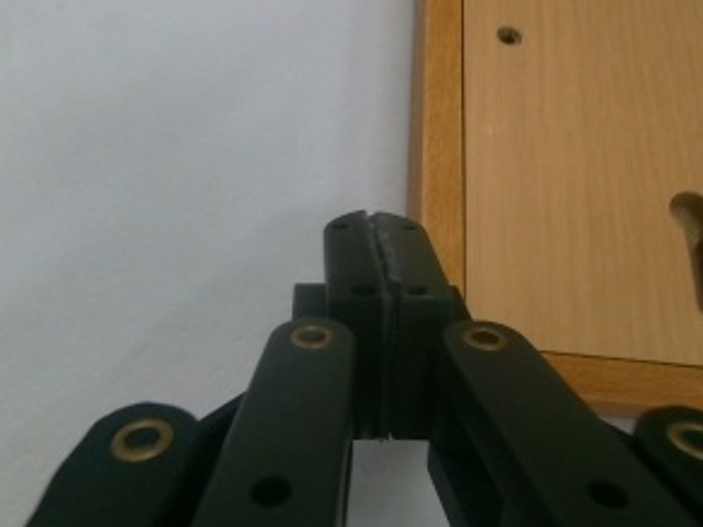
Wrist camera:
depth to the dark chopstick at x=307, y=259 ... can't see any dark chopstick
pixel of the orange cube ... not in view
